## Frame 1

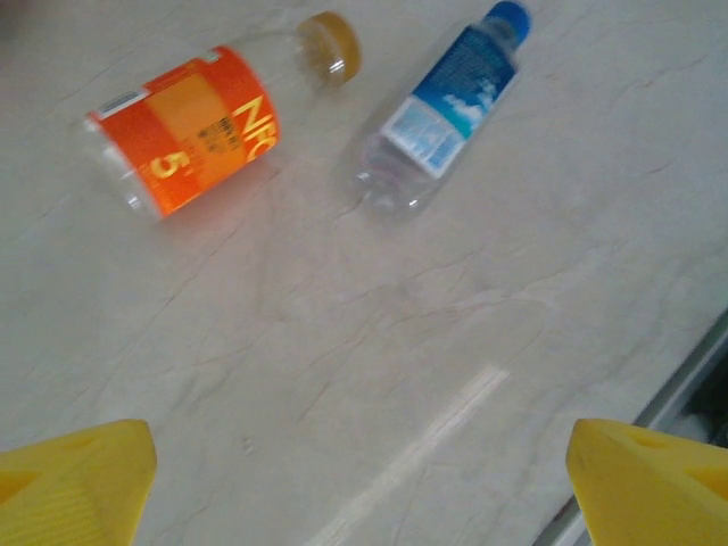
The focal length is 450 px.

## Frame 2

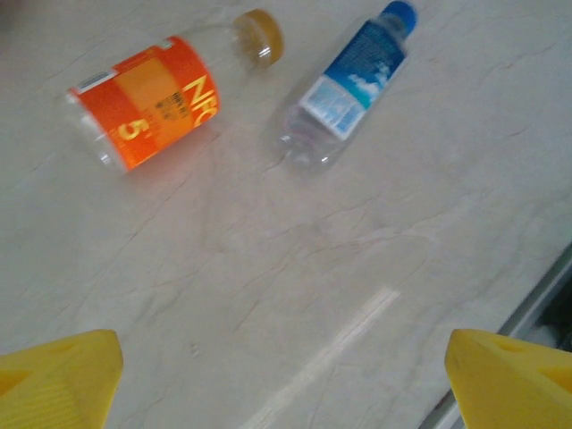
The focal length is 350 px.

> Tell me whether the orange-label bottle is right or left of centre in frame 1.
Left
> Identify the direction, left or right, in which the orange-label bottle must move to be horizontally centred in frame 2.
Right
